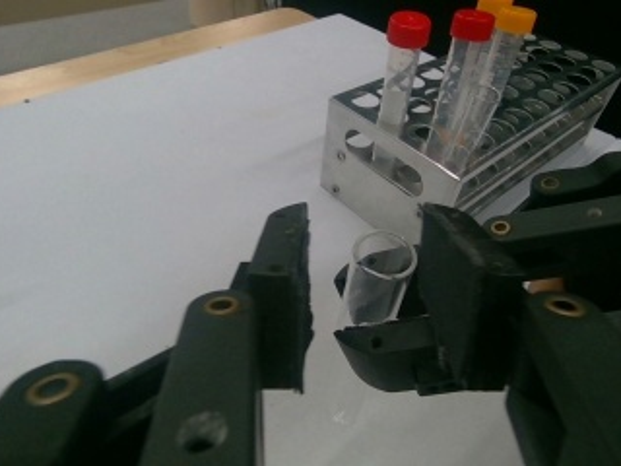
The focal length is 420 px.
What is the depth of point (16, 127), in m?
0.336
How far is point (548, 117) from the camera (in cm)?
27.4
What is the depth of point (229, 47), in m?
0.471
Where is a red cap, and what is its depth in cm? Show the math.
Position in the image: (408, 24)
Edge pixels: (389, 30), (429, 30)
Span in pixels = 429 - 389 = 40 px
Actual span ≈ 2.0 cm
Distance = focal length × actual span / span in pixels = 420 × 2.0 / 40 = 21.0 cm
